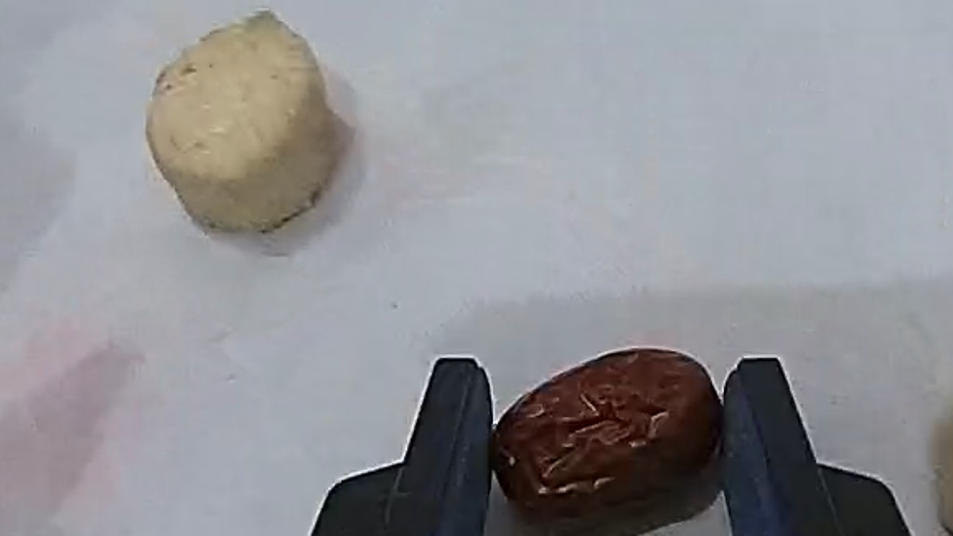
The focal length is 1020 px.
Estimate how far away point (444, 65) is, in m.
0.177
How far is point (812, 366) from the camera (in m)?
0.133
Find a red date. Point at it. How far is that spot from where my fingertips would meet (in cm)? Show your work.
Where the fingertips would meet: pixel (595, 418), depth ≈ 12.9 cm
Red date: pixel (605, 439), depth ≈ 11.5 cm
Ahead = object depth - fingertip depth = 11.5 - 12.9 = -1.4 cm
Right of the fingertips ≈ 0.1 cm
Down from the fingertips ≈ -0.1 cm
Total distance = √(ahead² + right² + down²) = √((-1.4)² + 0.1² + (-0.1)²) = 1.4 cm
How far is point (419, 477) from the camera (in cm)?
9.6
